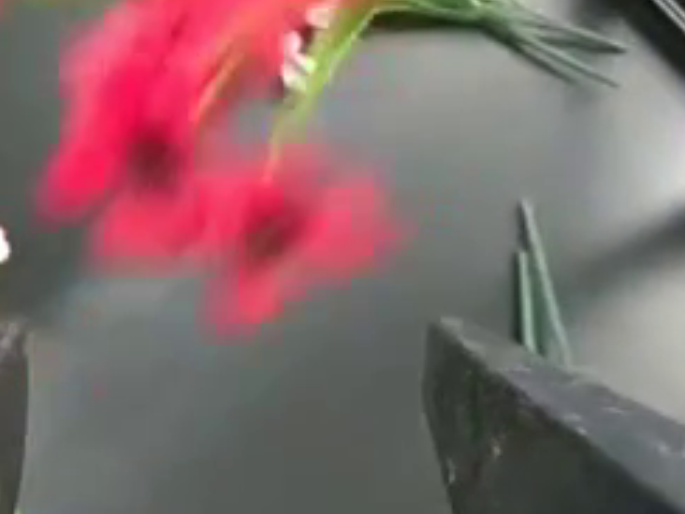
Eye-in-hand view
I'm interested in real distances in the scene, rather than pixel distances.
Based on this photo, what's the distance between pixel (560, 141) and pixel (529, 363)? 55.1 cm
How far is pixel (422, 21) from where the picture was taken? 59.2 cm
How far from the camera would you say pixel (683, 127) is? 72.6 cm
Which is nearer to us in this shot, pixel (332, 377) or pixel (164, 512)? pixel (164, 512)
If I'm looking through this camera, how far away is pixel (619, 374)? 57.2 cm
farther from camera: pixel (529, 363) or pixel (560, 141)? pixel (560, 141)
